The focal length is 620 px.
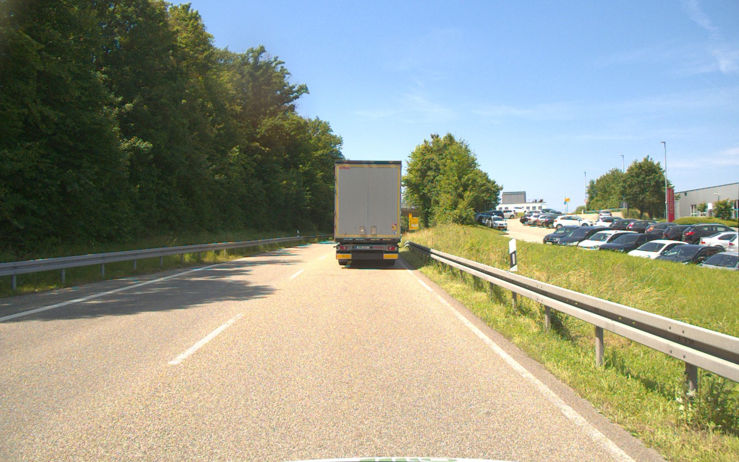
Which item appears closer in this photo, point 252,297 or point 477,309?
point 477,309

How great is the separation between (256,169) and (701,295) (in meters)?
54.0

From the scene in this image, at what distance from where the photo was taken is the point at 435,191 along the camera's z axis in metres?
72.5

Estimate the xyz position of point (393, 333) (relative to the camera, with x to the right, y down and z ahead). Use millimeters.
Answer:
(270, 1494, 9208)

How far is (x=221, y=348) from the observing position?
7.93 m

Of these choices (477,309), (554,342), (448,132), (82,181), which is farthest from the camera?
(448,132)

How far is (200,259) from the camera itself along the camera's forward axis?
28058mm

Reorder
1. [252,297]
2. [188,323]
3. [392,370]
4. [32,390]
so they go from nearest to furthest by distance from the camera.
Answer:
[32,390], [392,370], [188,323], [252,297]

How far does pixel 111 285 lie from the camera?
17348 millimetres

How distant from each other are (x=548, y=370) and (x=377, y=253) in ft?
56.3

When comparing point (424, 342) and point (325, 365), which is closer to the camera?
point (325, 365)

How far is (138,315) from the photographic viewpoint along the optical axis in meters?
11.0

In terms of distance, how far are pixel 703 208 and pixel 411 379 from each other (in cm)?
7721

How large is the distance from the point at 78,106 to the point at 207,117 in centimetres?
1988

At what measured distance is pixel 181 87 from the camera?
111 feet

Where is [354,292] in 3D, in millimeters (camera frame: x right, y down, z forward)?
(-501, 1490, 14845)

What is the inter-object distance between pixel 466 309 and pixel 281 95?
188 feet

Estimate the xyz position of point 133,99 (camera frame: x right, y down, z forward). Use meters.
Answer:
(-12.84, -6.45, 32.95)

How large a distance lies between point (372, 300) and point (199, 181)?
107 ft

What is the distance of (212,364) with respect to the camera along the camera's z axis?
7.06 metres

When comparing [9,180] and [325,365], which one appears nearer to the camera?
[325,365]

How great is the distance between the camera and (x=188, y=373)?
650 cm

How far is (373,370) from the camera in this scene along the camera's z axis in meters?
6.74
